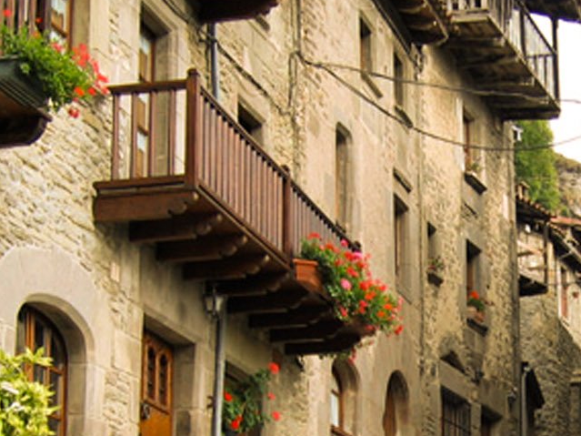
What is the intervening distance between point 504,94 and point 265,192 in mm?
12142

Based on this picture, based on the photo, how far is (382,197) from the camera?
2171 centimetres

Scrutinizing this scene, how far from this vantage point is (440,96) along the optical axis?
24.9 meters

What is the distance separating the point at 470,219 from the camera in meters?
25.9

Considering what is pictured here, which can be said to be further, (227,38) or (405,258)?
(405,258)

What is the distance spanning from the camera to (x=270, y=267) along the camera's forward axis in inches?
610

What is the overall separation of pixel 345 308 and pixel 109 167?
3.62 meters

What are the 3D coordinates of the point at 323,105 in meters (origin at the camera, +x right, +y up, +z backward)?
(0.36, 1.25, -19.58)

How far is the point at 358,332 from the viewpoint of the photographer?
57.0 ft

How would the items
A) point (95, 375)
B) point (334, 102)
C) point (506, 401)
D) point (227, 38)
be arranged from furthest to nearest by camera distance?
point (506, 401), point (334, 102), point (227, 38), point (95, 375)

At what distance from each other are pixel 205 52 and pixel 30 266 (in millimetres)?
4221

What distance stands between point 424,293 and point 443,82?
136 inches

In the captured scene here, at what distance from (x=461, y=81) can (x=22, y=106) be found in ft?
50.9

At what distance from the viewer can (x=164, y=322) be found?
14.7 metres

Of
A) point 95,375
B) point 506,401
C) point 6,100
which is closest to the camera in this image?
point 6,100

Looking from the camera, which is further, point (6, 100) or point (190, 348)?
point (190, 348)

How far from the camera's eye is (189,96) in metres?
13.7

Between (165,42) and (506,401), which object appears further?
(506,401)

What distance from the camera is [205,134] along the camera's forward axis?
14076 millimetres

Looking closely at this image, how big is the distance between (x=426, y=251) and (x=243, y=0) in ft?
27.5

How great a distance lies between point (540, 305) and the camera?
37.2m

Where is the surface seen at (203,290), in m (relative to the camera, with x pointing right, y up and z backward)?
(-0.76, -0.64, -15.69)

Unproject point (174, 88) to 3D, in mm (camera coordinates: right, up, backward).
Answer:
(-893, 1000, -13804)
